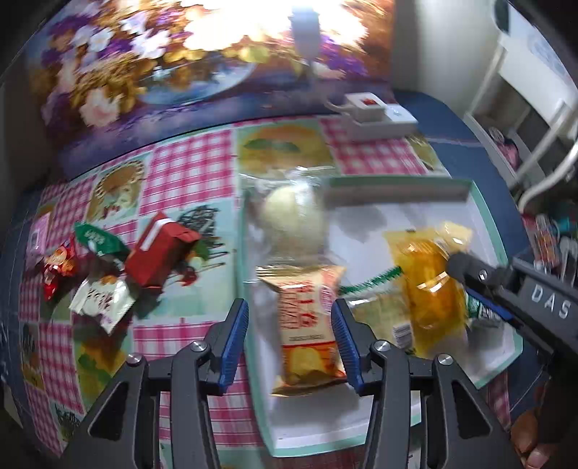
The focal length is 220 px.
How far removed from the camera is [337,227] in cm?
21.1

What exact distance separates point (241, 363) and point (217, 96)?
32.1cm

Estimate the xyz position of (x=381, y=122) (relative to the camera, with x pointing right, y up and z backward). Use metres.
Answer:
(0.124, 0.168, -0.243)

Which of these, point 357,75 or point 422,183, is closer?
point 422,183

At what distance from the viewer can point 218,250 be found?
0.206 metres

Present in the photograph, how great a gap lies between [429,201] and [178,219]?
0.293 metres

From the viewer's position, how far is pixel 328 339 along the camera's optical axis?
0.137 meters

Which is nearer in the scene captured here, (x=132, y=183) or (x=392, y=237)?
(x=392, y=237)

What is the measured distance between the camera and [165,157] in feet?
0.840

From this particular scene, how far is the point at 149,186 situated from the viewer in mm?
238

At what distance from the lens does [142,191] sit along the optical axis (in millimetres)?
236

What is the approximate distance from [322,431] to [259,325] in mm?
113

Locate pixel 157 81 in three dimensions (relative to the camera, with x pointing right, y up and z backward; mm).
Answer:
(-178, 227, -198)

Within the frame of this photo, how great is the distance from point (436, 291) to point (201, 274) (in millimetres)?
208

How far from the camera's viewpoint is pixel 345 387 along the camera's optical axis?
0.511 feet

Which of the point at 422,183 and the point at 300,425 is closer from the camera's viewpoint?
the point at 300,425

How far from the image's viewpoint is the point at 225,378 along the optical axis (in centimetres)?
6.8

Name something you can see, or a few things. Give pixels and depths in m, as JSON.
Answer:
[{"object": "wrapped round bun", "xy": [292, 220], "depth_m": 0.162}, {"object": "red box", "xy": [159, 256], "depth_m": 0.177}, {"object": "barcode", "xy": [402, 336], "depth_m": 0.151}, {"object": "orange Swiss-roll packet", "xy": [307, 324], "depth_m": 0.139}]
